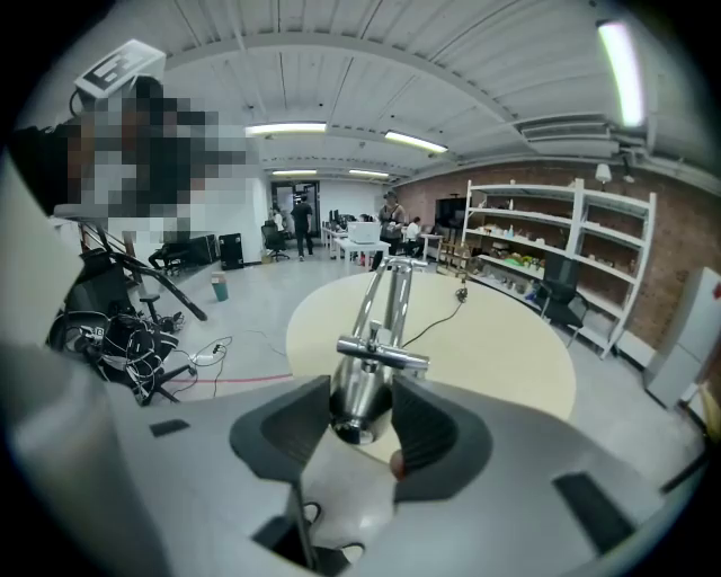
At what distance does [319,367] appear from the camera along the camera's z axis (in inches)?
13.93

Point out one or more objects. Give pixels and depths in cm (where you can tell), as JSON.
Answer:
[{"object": "short crossbar joint", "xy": [383, 354]}, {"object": "round bench", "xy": [496, 337], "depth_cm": 44.1}]

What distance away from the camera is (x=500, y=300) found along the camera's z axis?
26.51 inches

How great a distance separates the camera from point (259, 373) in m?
1.158

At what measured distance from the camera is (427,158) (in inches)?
140.20

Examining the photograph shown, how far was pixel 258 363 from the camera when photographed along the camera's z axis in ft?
4.097

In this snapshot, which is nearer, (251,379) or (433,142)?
(251,379)

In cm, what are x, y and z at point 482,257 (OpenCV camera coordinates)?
(218.3, -60.3, 265.8)

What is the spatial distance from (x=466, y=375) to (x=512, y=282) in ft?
9.810

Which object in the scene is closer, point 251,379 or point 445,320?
point 445,320

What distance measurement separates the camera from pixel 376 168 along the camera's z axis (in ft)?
14.369

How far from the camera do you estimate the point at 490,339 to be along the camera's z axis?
1.416 feet

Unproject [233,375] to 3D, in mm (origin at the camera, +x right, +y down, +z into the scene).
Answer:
(-1020, 679, 1086)

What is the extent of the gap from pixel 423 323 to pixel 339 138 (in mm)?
4014

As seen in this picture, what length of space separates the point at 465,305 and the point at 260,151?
492.5 centimetres

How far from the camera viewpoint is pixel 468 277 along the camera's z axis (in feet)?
10.161

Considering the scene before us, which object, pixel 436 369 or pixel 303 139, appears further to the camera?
pixel 303 139

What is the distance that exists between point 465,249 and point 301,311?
3322 mm
